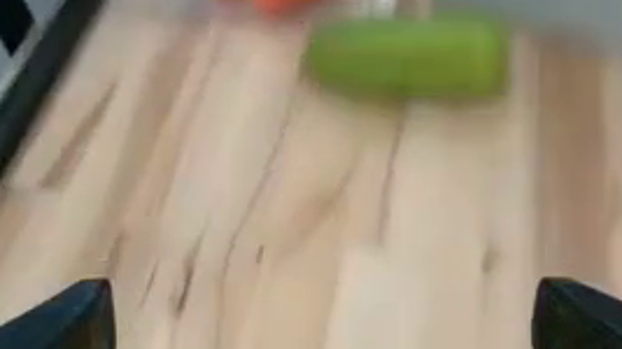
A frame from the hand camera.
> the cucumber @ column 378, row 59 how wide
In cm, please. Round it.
4 cm.
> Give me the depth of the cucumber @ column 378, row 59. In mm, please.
441 mm.
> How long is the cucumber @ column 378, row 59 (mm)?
119 mm.
